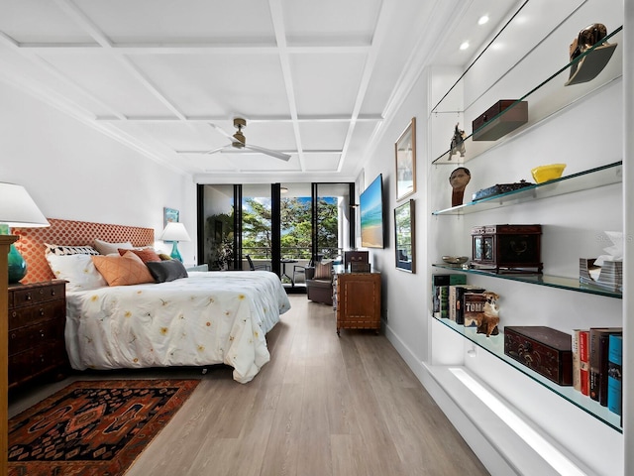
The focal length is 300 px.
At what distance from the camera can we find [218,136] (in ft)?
13.7

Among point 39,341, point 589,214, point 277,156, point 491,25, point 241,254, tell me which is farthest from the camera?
point 241,254

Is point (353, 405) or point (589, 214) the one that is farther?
point (353, 405)

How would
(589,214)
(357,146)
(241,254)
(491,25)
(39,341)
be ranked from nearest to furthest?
(589,214) < (491,25) < (39,341) < (357,146) < (241,254)

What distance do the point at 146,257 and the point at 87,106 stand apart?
178 cm

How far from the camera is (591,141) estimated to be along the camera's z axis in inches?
47.8

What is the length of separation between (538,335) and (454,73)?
1.95m

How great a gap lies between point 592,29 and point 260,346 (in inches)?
107

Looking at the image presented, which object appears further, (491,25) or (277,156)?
(277,156)

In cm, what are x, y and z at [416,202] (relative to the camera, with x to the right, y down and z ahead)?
(88, -31, 263)

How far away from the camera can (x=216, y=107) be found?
130 inches

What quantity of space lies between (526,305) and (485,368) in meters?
0.65

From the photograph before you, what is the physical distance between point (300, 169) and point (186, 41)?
383 cm

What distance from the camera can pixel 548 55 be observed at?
57.5 inches

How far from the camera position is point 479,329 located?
1805 millimetres

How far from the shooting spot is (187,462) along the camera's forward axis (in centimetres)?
154

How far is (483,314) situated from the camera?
181 cm

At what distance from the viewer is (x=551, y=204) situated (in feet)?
4.69

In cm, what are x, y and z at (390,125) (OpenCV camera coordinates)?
(87, -133, 349)

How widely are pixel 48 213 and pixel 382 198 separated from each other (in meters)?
3.66

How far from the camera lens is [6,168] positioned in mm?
2617

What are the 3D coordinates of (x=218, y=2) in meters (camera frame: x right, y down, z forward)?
(-0.61, -1.47, 1.85)
